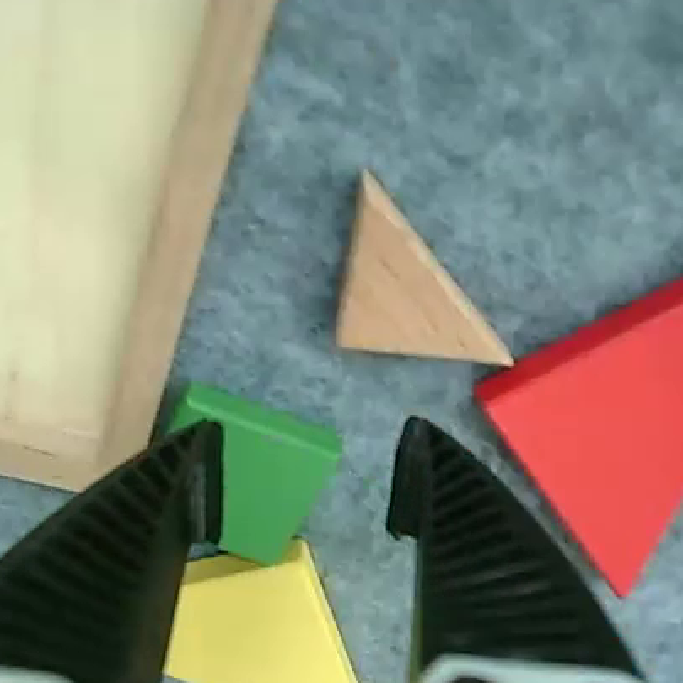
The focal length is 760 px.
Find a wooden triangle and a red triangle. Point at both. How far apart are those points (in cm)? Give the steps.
Wooden triangle: at (405, 302), depth ≈ 13.9 cm
Red triangle: at (634, 403), depth ≈ 14.7 cm
Offset in the image plane ≈ 4.9 cm
Depth offset = 14.7 − 13.9 = 0.8 cm
Total distance = √(offset in the image plane² + depth offset²) = √(4.9² + 0.8²) = 5.0 cm
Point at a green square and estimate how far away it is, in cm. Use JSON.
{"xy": [258, 474], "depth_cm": 15.9}
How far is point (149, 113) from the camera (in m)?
0.132
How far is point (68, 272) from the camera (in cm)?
14.6
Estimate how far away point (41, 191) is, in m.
0.139
